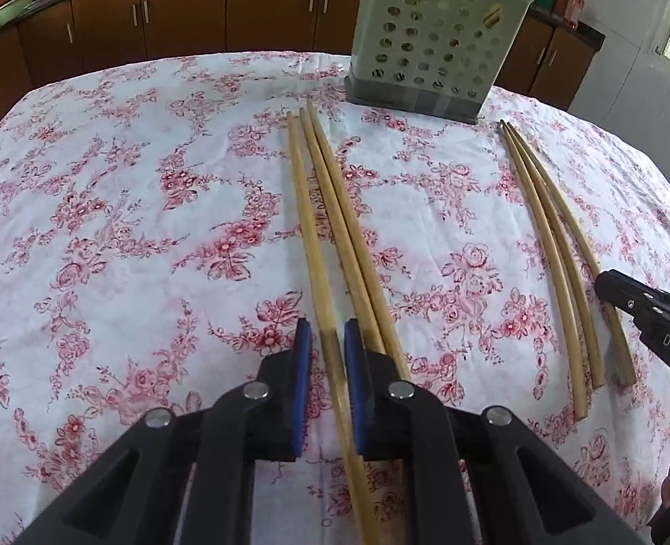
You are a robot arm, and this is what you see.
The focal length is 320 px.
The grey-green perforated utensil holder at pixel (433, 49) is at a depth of 7.3 inches.
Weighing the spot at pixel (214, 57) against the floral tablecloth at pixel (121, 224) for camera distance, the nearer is the floral tablecloth at pixel (121, 224).
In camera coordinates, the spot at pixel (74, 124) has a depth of 7.0 inches.
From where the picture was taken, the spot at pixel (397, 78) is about 8.2 inches away.
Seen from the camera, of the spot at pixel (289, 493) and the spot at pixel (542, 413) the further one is the spot at pixel (542, 413).
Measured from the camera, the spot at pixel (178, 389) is 4.0 inches away.
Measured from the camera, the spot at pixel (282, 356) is 3.7 inches away.
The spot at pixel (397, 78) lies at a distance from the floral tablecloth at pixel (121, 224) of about 8.4 inches.
